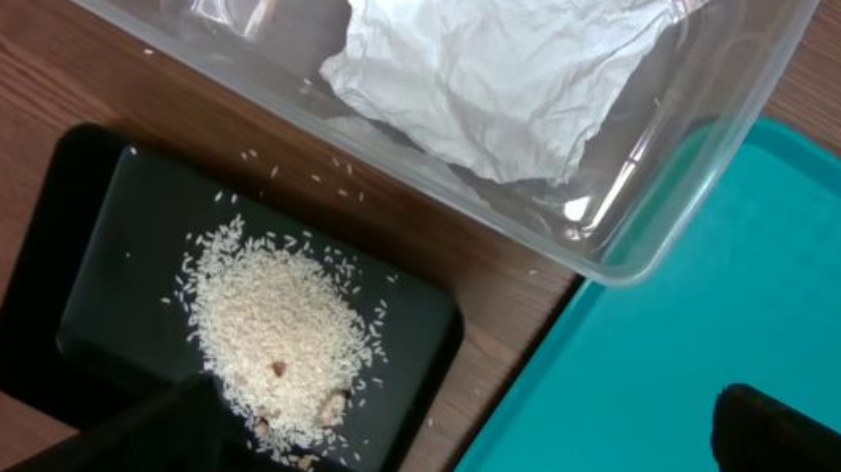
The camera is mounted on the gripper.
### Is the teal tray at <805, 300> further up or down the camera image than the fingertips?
Up

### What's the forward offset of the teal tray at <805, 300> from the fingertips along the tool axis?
0.196 m

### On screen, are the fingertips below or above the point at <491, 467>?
Above

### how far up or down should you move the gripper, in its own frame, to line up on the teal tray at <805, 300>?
0.112 m down

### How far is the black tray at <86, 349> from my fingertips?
0.390 m

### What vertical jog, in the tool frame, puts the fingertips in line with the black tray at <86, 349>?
0.170 m down

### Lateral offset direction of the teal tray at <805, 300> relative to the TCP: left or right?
Right

